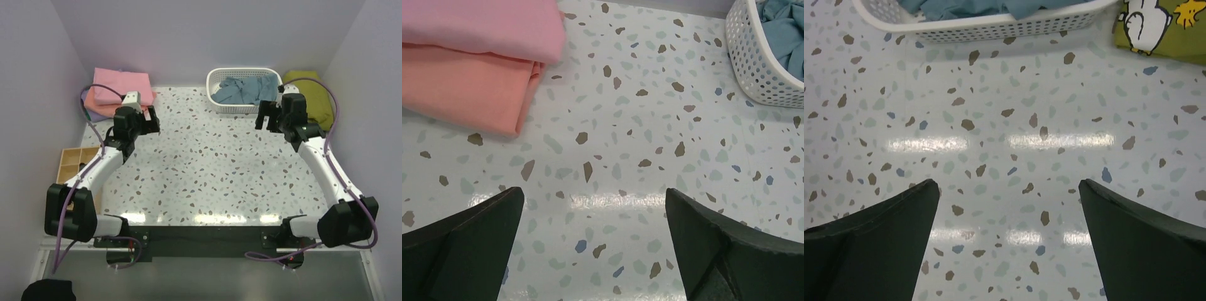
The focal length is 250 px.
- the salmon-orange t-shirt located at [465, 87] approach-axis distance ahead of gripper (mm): 148
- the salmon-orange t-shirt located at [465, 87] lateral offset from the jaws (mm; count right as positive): -145
